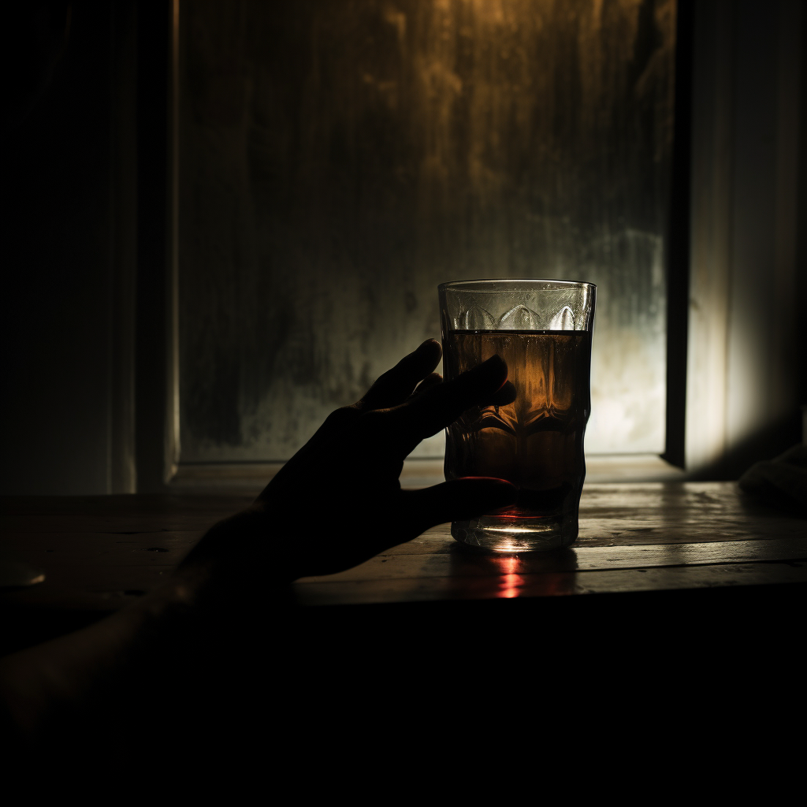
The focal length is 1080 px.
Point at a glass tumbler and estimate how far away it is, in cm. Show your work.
Location: (523, 403)
Edges: (518, 280), (526, 548)
Span in the image = sqrt((526 - 518)**2 + (548 - 280)**2) = 268 px
Physical span ~ 13.5 cm
Depth = focal length * physical span / span in the image = 1080 * 13.5 / 268 = 54.4 cm
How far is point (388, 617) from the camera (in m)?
0.471
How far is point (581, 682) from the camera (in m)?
0.516
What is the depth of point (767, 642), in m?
0.508
